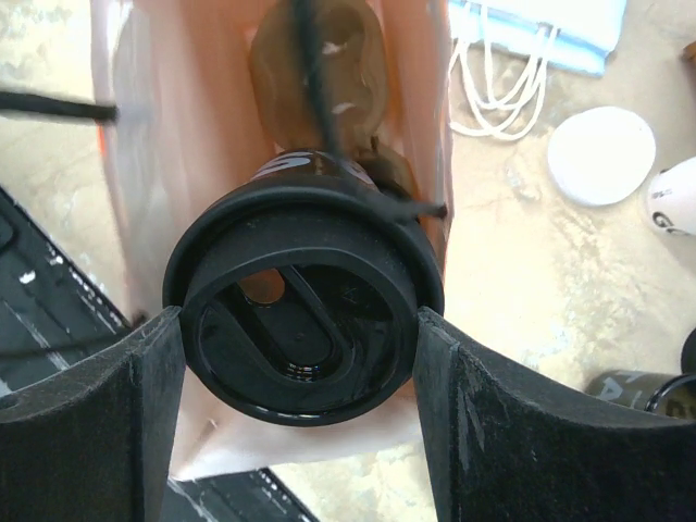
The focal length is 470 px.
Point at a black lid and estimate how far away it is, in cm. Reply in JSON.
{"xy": [300, 282], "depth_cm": 13.4}
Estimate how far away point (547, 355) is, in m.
0.45
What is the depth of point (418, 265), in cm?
13.6
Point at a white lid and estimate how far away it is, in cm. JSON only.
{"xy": [601, 144], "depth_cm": 42.8}
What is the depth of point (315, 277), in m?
0.14
